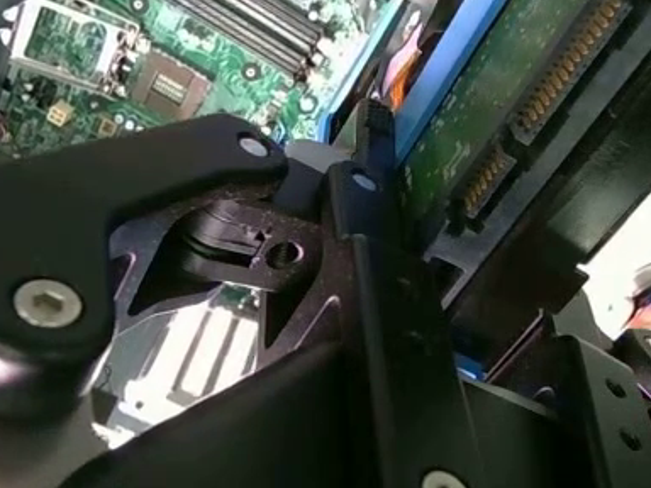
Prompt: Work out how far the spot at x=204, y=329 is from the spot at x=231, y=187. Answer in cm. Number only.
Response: 38.9

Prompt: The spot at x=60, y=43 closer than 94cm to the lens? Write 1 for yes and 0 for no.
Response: 1

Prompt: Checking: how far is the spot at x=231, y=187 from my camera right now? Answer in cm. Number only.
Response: 10.3

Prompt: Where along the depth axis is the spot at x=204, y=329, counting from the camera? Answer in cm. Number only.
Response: 47.9

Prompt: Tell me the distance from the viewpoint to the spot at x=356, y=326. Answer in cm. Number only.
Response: 8.5

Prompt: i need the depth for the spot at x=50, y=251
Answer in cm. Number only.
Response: 7.5

